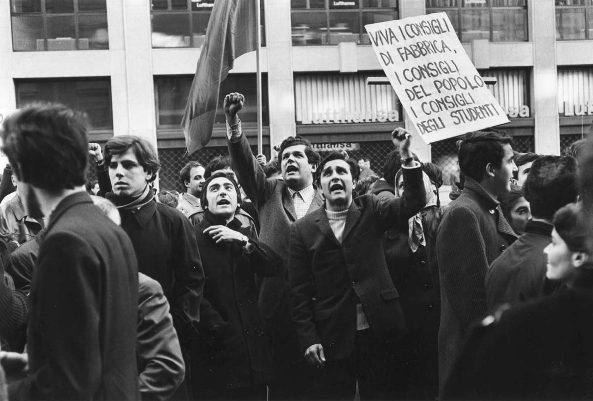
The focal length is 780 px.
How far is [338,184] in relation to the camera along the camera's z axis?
18.0 feet

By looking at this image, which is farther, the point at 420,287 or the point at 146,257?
the point at 420,287

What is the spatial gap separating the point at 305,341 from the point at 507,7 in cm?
1864

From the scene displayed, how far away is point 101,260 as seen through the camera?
236 cm

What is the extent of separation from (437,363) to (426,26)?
2.82 m

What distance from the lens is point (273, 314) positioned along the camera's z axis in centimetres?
596

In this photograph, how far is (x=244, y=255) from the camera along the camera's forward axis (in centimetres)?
543

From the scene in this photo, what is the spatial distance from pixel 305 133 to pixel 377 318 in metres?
15.7

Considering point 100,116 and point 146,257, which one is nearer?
point 146,257

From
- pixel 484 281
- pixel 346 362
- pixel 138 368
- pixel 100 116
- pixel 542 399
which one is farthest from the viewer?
pixel 100 116

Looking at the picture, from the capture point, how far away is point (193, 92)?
8.26 m

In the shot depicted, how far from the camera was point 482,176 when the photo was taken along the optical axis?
4.60 meters

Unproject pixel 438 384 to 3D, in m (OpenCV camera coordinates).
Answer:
(1.06, 1.37, 5.78)

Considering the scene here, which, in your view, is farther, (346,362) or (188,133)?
(188,133)

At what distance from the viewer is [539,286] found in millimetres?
3223

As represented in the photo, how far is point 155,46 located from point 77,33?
208 cm

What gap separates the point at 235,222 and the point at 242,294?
602mm

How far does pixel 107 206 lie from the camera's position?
3.08m

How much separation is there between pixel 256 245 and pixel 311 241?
393mm

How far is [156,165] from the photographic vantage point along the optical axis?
4977 mm

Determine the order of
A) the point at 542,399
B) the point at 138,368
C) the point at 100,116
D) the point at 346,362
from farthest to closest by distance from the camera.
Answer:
1. the point at 100,116
2. the point at 346,362
3. the point at 138,368
4. the point at 542,399

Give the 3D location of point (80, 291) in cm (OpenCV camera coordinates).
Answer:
(-63, 26, 227)

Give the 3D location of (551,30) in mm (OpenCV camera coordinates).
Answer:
(7063, -4690, 21516)
